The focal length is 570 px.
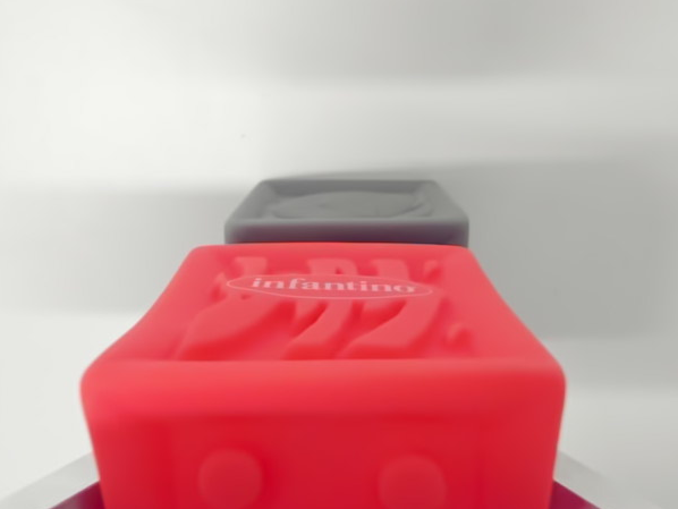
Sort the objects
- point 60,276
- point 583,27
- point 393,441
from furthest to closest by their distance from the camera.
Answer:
point 60,276
point 583,27
point 393,441

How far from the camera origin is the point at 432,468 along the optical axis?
2.75 inches

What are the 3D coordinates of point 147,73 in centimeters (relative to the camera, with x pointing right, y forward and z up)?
(-5.4, 16.6, 5.2)

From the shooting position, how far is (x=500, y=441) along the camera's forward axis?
70mm

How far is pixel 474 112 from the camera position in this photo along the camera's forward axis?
0.545 ft

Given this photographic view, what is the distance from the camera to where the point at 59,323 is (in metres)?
0.188

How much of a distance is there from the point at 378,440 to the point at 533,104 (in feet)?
0.416

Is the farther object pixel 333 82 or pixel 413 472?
pixel 333 82

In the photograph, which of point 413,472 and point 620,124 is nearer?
point 413,472

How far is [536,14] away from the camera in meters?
0.158

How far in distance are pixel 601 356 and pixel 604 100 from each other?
0.080m

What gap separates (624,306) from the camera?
0.181 m

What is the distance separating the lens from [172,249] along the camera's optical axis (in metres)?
0.180

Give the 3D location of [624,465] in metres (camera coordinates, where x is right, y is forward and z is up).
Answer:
(0.098, 0.197, -0.072)

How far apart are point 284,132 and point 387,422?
0.118m

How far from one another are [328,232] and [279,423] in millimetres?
63

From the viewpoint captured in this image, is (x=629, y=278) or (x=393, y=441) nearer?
(x=393, y=441)

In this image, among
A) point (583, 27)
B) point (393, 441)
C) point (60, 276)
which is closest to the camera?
point (393, 441)

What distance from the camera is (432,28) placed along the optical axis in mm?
160

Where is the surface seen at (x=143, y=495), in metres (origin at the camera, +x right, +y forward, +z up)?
(-0.024, 0.072, -0.030)

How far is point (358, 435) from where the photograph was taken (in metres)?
0.068

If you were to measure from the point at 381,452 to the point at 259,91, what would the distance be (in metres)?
0.123

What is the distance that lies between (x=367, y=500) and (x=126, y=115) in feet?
0.452
